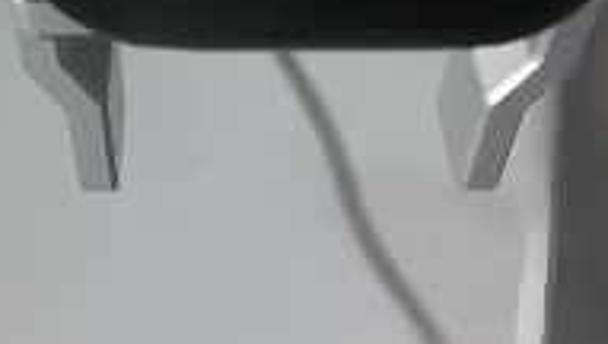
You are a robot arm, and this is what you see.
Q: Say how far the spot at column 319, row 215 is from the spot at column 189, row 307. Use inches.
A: 2.7 inches
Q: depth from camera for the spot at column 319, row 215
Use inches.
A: 16.6 inches
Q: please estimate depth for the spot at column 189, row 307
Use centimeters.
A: 40.4 centimeters
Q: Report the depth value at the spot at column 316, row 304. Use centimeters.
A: 40.2 centimeters
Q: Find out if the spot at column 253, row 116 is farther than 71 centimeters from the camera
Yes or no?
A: No
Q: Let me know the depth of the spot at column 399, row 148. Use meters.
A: 0.436 meters
